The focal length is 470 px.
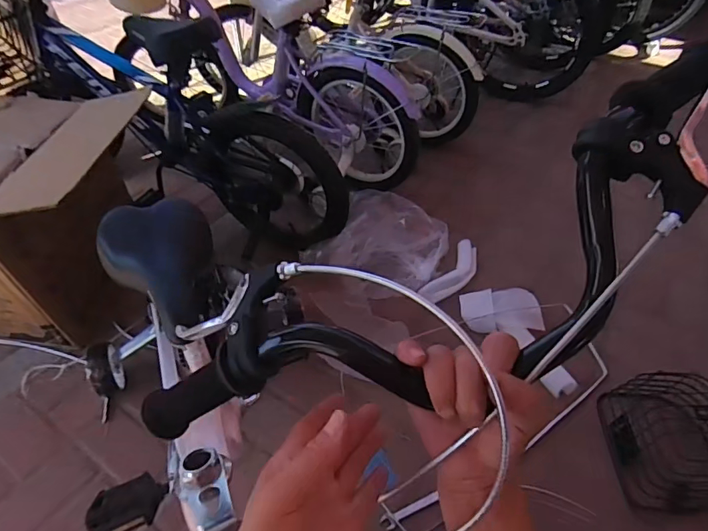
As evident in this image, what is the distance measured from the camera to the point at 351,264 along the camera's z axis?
1.238m

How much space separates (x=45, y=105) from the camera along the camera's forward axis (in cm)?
99.3

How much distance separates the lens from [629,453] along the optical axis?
33.65 inches

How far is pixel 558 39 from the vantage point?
1.987 metres

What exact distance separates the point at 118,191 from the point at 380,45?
2.808ft

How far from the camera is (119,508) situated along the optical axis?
65.5 centimetres

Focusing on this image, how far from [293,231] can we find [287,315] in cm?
27.3

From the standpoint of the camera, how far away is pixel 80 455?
0.909 metres

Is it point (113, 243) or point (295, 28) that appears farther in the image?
point (295, 28)

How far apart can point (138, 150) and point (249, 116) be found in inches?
23.23

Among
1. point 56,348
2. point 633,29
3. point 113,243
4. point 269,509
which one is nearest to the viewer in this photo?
point 269,509

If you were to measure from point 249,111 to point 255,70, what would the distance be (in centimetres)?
87.6

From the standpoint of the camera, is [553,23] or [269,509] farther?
[553,23]

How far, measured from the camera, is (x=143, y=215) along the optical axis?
66.8 centimetres

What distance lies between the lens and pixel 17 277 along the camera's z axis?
0.924 meters

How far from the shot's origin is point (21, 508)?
874 mm

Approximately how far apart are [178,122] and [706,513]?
4.505 ft

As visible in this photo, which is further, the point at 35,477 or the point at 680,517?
the point at 35,477

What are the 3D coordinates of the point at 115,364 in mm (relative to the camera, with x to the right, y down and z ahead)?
(-472, 198, 982)

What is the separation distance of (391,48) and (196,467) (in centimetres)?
135.7

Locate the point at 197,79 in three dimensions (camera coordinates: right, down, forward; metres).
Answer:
(-0.543, -0.651, 1.700)

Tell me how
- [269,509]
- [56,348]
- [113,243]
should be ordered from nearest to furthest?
[269,509], [113,243], [56,348]

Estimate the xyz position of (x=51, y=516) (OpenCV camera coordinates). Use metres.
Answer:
(-0.520, 0.434, 0.859)
